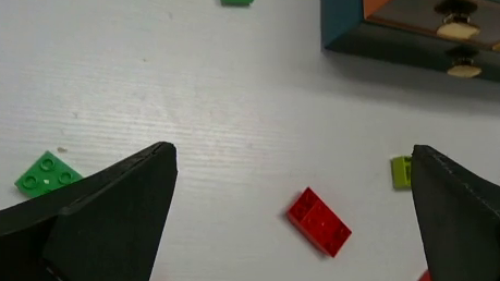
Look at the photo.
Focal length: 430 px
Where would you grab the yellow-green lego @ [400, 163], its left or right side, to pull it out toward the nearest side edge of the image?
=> right
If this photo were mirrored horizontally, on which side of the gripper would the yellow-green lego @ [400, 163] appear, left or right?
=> left
